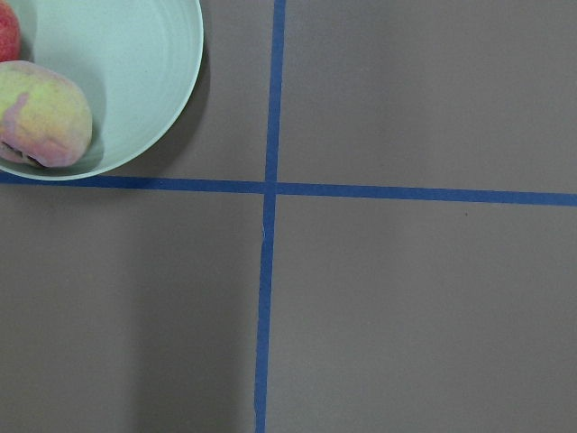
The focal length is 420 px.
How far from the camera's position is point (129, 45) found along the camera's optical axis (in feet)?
1.190

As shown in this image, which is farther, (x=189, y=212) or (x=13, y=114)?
(x=189, y=212)

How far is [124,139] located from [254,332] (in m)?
0.198

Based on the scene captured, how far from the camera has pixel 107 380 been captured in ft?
1.170

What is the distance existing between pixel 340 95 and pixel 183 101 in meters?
0.135

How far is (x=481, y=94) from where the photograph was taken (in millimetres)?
367

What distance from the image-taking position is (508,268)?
36.2 centimetres

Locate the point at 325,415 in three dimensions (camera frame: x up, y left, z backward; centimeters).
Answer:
(-17.2, -3.1, -35.7)

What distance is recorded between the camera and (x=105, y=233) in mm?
361

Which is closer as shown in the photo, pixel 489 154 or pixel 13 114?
pixel 13 114

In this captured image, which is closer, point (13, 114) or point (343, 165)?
point (13, 114)

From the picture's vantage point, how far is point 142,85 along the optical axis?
36.0cm

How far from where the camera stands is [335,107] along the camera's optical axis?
1.202 feet

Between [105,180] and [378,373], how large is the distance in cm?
28.9

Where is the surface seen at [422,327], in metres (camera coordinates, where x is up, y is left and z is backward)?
(-0.097, -0.116, -0.360)

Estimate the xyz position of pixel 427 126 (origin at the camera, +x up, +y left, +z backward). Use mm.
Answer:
(78, -122, -366)

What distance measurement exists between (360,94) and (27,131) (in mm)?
263

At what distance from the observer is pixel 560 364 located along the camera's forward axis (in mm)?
359

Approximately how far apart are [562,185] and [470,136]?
0.300 feet

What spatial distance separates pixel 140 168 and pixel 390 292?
0.799 feet

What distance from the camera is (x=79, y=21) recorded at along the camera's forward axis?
0.364 m
